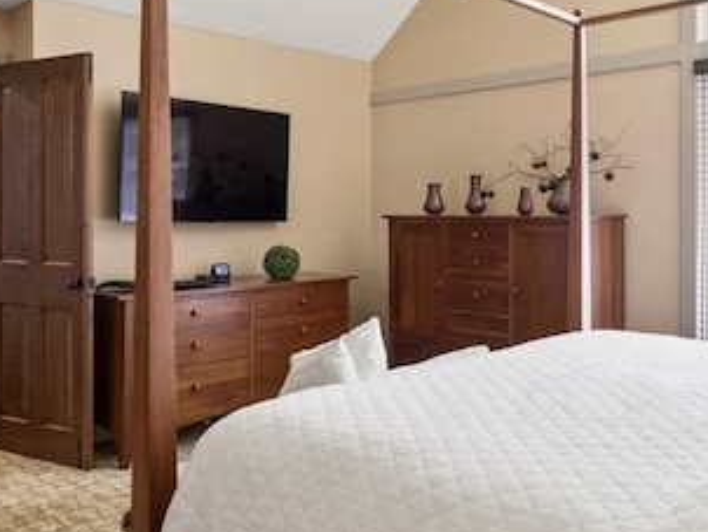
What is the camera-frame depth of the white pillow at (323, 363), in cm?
218.9
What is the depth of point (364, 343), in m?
2.375
